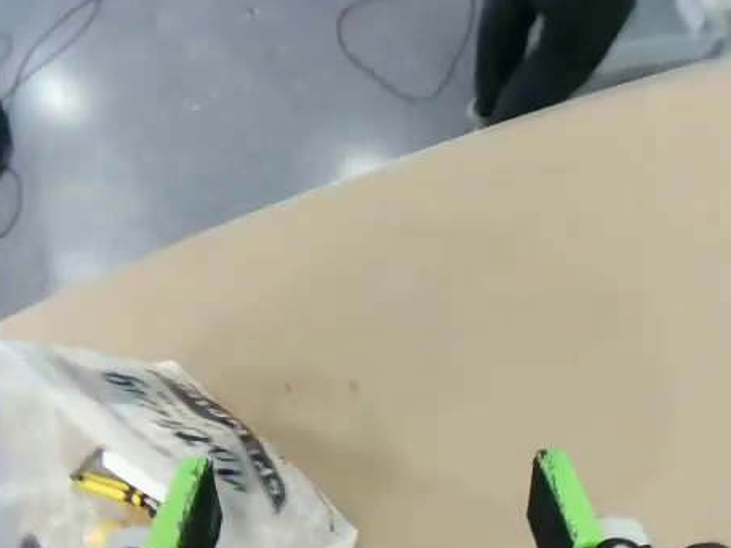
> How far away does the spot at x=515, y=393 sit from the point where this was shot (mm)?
495 millimetres
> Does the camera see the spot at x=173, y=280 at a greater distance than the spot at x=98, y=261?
nope
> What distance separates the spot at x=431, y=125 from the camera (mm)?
1526 millimetres
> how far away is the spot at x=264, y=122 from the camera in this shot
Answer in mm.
1563 millimetres
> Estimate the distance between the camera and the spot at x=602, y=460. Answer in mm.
474 millimetres
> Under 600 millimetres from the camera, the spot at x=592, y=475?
yep
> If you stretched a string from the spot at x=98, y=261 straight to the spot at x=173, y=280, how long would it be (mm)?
1121 millimetres
